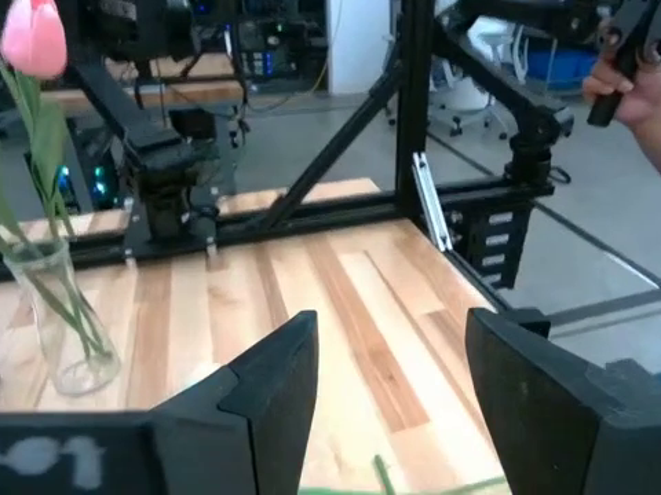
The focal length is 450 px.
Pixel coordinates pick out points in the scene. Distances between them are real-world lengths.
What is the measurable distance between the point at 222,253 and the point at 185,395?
59.1 centimetres

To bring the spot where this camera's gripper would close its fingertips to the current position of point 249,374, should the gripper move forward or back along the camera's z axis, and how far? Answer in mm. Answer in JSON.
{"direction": "back", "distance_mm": 38}

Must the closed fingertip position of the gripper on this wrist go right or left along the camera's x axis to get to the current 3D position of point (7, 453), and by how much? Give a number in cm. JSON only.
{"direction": "left", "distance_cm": 4.2}

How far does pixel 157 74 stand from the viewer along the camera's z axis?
1.772 m

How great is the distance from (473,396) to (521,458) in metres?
0.353

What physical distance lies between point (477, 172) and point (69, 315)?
3.004 metres

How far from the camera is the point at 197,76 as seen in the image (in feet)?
6.195

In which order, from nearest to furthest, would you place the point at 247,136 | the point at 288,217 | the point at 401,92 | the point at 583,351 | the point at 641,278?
the point at 401,92 → the point at 288,217 → the point at 583,351 → the point at 641,278 → the point at 247,136

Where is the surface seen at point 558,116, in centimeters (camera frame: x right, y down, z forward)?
(36.4, -21.0, 68.9)

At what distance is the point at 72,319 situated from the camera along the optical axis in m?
0.406

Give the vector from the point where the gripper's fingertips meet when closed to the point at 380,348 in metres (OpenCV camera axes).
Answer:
(0.037, 0.085, 0.354)

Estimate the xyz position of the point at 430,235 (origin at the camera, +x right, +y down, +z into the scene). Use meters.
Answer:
(0.151, -0.018, 0.664)

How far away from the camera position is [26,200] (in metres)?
2.721

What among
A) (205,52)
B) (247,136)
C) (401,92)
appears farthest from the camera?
(247,136)

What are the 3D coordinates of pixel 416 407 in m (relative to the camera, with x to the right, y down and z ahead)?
(0.078, 0.144, 0.394)

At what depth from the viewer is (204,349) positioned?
1.551 feet

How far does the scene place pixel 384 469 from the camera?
1.128 ft

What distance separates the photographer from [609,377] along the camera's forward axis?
6.7cm

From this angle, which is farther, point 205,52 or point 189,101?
point 205,52

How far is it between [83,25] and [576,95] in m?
5.038

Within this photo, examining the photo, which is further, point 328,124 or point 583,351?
point 328,124

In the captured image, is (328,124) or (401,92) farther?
(328,124)

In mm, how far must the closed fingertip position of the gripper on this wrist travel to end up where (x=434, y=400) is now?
324

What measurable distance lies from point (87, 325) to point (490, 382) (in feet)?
1.380

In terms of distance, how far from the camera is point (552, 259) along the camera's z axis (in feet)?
7.025

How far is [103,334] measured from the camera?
1.438 ft

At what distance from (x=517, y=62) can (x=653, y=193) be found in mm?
1591
